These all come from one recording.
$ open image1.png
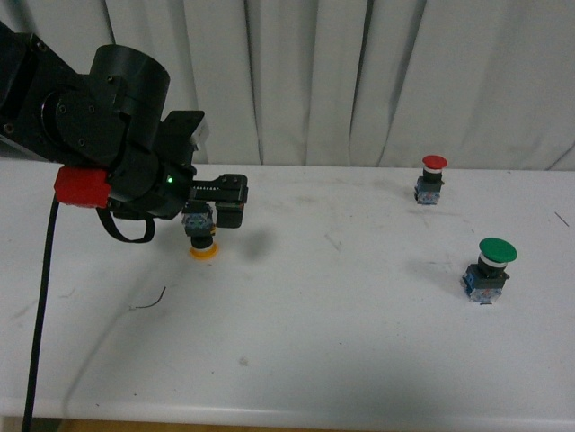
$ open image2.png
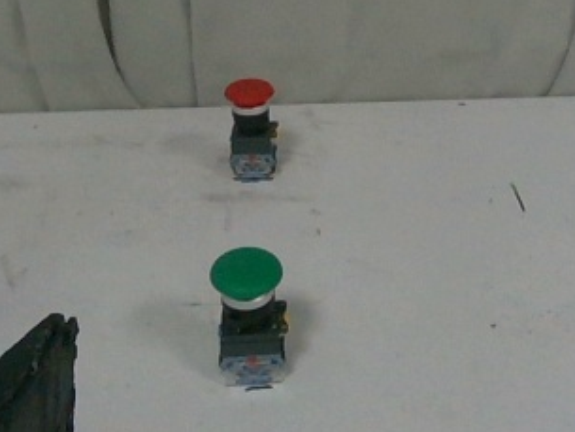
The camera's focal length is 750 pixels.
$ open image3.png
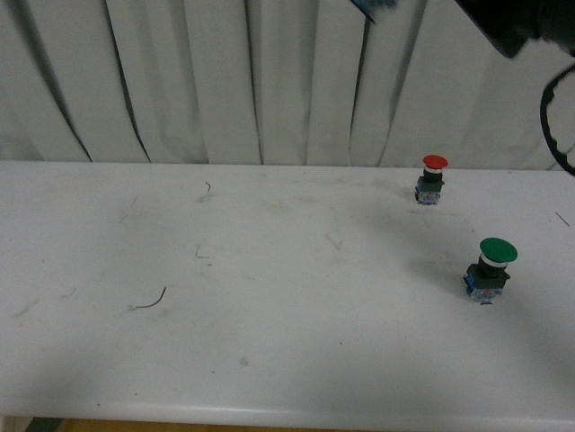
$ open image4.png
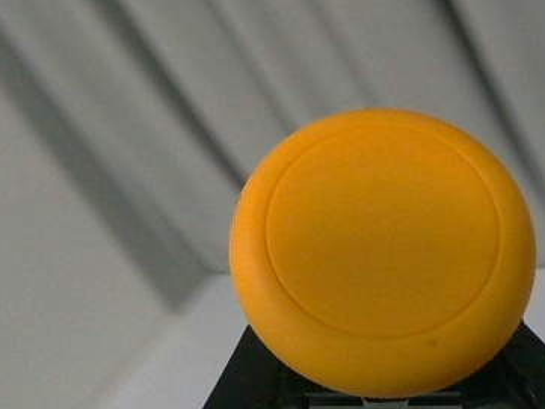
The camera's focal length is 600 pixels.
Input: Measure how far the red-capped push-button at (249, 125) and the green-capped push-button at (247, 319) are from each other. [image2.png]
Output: approx 21.3 centimetres
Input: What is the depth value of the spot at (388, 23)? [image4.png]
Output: About 42.9 centimetres.
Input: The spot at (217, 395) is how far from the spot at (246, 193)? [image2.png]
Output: Looks like 19.8 centimetres.
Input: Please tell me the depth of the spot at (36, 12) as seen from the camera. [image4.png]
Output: I'd say 67.3 centimetres.
